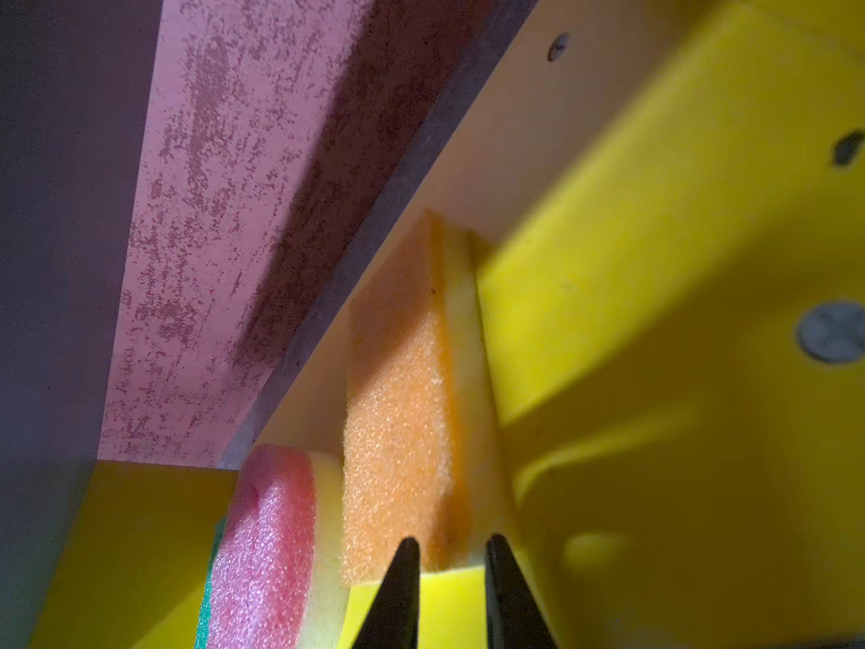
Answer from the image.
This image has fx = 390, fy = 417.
Question: From the camera's view, the space between the orange-faced sponge near [424, 486] and the round pink-backed sponge near [263, 563] lies on which side of the round pink-backed sponge near [263, 563], left or right?
Answer: right

Question: Which direction, left or right, would a camera pan that heads away from the round pink-backed sponge near [263, 563]?
Answer: right

